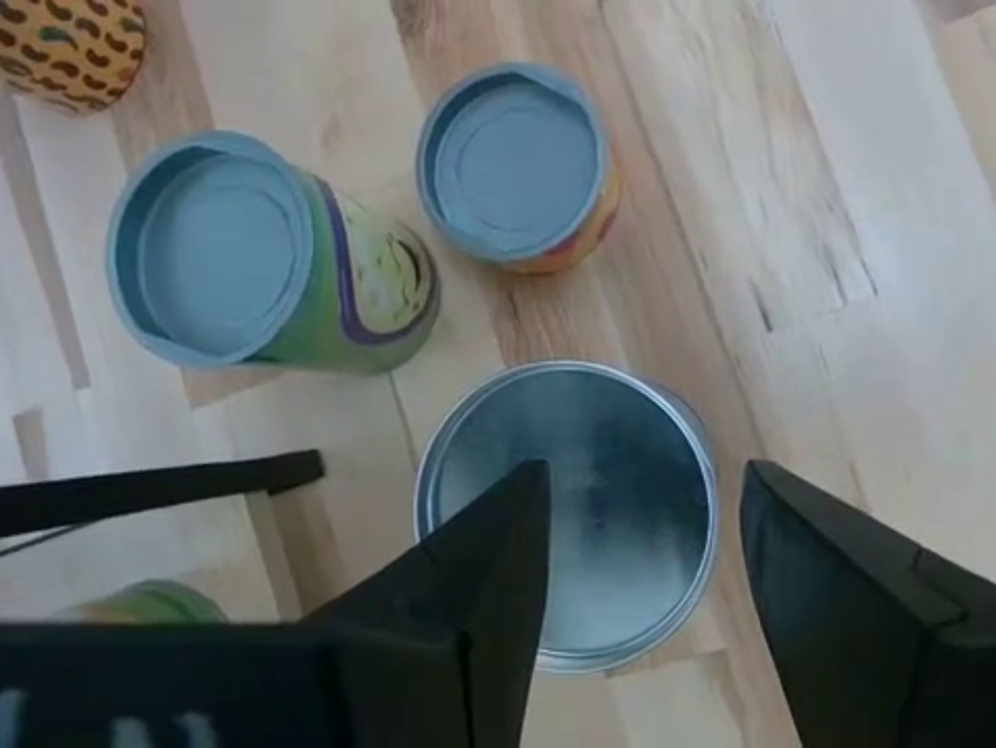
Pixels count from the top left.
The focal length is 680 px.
Prompt: Would lining up on the can at 264,274 mean heading right?
Options: No | Yes
Response: No

Prompt: Project the fingertip-to-can at 264,274 vector onto the approach axis: how long is it?
Options: 4.5cm | 2.3cm | 18.1cm | 9.1cm
Response: 9.1cm

